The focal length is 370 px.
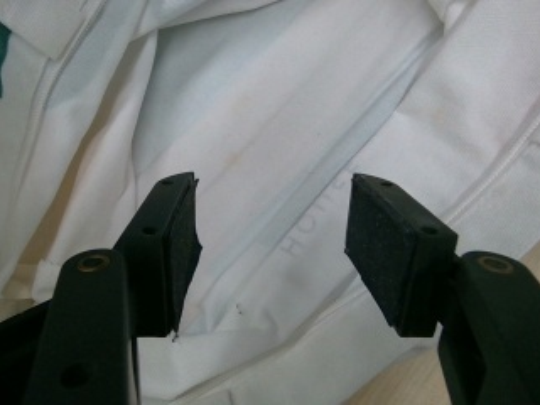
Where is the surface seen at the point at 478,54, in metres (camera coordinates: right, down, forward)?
(0.088, -0.063, 0.160)

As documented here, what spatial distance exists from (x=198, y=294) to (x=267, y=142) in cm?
8.8

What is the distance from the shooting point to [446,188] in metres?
0.161

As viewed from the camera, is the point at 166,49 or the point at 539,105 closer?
the point at 539,105

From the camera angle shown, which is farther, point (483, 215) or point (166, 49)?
point (166, 49)

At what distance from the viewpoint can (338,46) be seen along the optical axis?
20.1 centimetres

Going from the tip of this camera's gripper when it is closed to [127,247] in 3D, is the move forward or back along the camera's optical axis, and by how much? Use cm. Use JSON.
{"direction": "back", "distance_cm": 3.5}

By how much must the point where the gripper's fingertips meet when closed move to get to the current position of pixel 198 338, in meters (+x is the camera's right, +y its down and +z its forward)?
(-0.033, 0.054, 0.038)

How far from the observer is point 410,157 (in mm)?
169

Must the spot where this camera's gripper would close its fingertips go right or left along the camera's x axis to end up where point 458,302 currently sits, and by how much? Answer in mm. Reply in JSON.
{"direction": "right", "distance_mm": 34}

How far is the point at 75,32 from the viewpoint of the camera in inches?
6.18

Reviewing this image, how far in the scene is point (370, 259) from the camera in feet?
0.326

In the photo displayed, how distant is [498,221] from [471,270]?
84 millimetres

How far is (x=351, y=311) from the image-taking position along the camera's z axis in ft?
0.486

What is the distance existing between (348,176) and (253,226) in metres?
0.054

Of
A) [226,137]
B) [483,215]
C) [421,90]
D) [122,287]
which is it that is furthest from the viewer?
[226,137]

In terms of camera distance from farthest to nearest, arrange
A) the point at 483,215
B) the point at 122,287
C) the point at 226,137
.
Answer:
the point at 226,137 > the point at 483,215 > the point at 122,287

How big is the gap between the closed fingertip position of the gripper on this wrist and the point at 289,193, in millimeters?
78

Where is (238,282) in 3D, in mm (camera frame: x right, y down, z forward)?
(-15, 38, 171)

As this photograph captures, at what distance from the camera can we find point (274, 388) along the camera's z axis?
14.1 cm

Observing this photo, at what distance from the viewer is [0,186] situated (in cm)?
13.1

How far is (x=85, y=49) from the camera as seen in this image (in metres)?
0.164

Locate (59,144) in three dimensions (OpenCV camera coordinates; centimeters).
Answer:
(-9.6, -2.7, 16.1)

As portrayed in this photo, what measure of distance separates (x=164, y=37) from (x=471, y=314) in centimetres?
22.0

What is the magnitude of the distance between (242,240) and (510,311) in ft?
0.449

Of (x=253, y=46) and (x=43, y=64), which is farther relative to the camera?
(x=253, y=46)

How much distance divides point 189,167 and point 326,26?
0.109 meters
